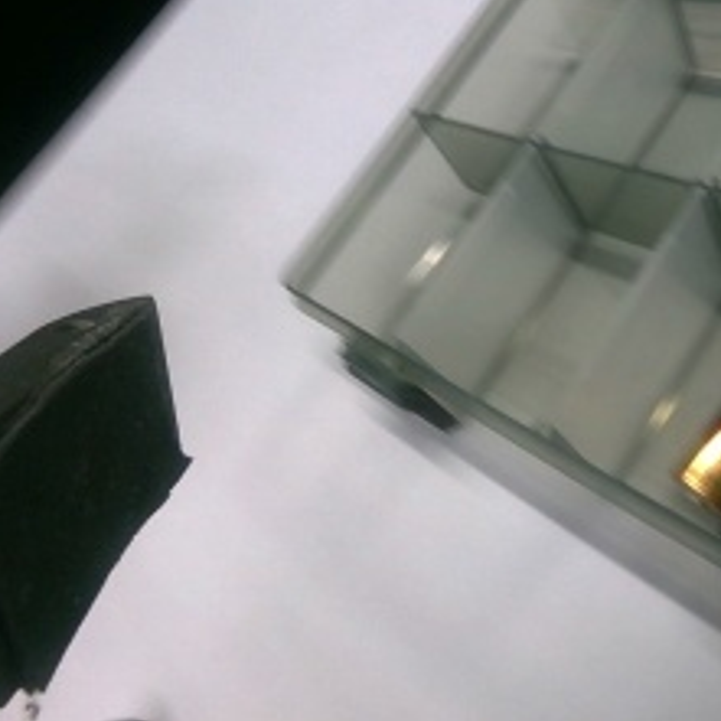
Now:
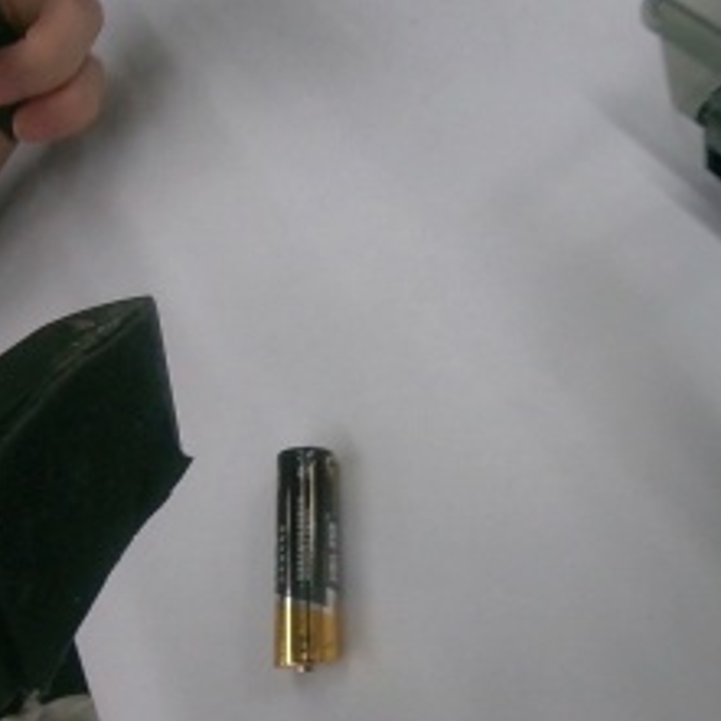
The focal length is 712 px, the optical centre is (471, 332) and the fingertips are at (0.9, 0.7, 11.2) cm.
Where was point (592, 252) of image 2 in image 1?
[325, 482]
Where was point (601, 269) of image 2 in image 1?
[333, 495]
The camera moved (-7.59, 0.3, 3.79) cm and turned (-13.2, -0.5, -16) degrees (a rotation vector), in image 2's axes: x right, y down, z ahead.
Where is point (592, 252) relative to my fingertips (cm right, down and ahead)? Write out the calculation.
Same point in image 1: (325, 482)
Lens distortion: small
Without the rotation = (325, 482) rotated by (13.2, 0.5, 16) degrees = (321, 274)
Disparity in x = 321 - 592 = -271 px
Pixels from centre = 321 - 471 = -150 px
Depth = (focal length * move right - pixels from centre * move ahead) / disparity = (712 * (-7.59) - (-150) * 3.79) / (-271) = (-5404.08 - (-568.5)) / (-271) = -4835.58 / (-271) = 17.8 cm
Right of the camera = (x - centre x) * depth / focal length = (592 - 471) * 17.8 / 712 = 3.0 cm
Down from the camera = (y - centre y) * depth / focal length = (252 - 332) * 17.8 / 712 = -2.0 cm
From the fingertips = (right, down, depth) - fingertips = (3.0, -2.0, 17.8) - (0.9, 0.7, 11.2) = (2.1, -2.7, 6.6) cm
Is that point where the fingertips would close? no
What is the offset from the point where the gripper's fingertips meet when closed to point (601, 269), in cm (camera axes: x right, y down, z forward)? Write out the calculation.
Same point in image 1: (333, 495)
Lens distortion: small
Without the rotation = (333, 495) rotated by (13.2, 0.5, 16) degrees = (326, 288)
Disparity in x = 326 - 601 = -275 px
Pixels from centre = 326 - 471 = -145 px
Depth = (focal length * move right - pixels from centre * move ahead) / disparity = (712 * (-7.59) - (-145) * 3.79) / (-275) = (-5404.08 - (-549.55)) / (-275) = -4854.53 / (-275) = 17.7 cm
Right of the camera = (x - centre x) * depth / focal length = (601 - 471) * 17.7 / 712 = 3.2 cm
Down from the camera = (y - centre y) * depth / focal length = (269 - 332) * 17.7 / 712 = -1.6 cm
From the fingertips = (right, down, depth) - fingertips = (3.2, -1.6, 17.7) - (0.9, 0.7, 11.2) = (2.3, -2.3, 6.5) cm
Is that point where the fingertips would close? no
